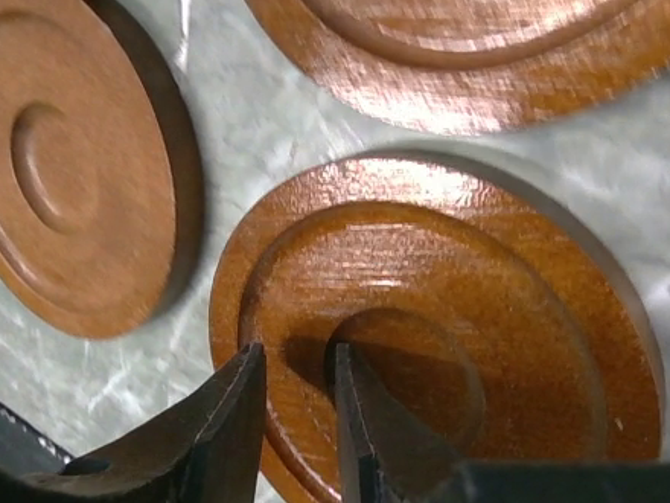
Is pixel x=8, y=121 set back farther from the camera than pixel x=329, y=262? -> yes
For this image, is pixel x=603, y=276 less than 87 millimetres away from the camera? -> no
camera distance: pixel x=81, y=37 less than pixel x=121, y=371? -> yes
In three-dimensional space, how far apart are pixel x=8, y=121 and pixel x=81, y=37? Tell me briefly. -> 52 millimetres or so.
